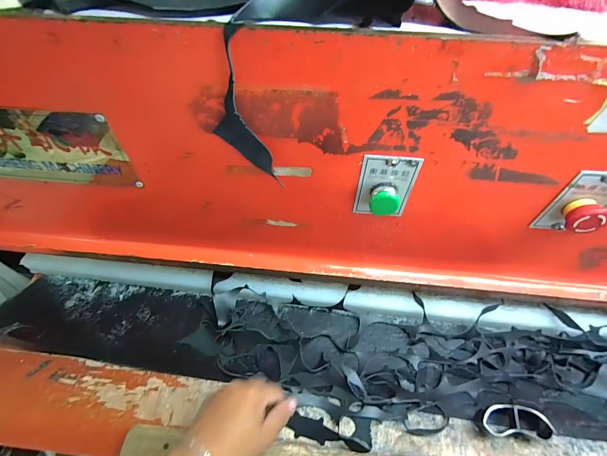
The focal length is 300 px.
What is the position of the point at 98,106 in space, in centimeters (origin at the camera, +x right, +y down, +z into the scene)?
(-20.2, -12.0, 29.3)

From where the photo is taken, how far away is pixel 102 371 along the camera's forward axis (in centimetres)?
43.9

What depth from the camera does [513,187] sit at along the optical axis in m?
0.32

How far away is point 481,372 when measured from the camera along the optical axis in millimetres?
449

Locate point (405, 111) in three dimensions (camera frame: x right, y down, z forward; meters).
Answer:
(0.091, -0.104, 0.266)

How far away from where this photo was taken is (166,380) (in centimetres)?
43.4

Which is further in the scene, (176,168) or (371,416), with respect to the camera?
(371,416)

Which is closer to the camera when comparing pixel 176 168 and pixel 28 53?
pixel 28 53

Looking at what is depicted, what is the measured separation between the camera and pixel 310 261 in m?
0.47

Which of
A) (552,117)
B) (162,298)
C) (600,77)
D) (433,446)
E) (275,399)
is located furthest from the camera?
(162,298)

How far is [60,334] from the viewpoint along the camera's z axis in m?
0.47

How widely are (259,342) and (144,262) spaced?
0.23 m

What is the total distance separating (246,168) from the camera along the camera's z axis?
34.3 cm

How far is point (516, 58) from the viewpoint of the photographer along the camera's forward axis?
0.22 meters

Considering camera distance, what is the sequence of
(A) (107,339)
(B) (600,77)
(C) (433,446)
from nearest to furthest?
(B) (600,77) → (C) (433,446) → (A) (107,339)

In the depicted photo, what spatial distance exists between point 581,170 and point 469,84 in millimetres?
162

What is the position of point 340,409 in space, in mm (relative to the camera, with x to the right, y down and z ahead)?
(50, 249, 410)

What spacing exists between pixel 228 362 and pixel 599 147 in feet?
1.68

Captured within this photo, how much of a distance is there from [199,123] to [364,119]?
0.530 feet

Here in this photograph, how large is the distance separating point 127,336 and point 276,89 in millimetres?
455

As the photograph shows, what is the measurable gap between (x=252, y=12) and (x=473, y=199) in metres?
0.29

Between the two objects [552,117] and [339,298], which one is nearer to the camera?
[552,117]

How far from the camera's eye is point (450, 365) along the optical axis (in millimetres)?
457
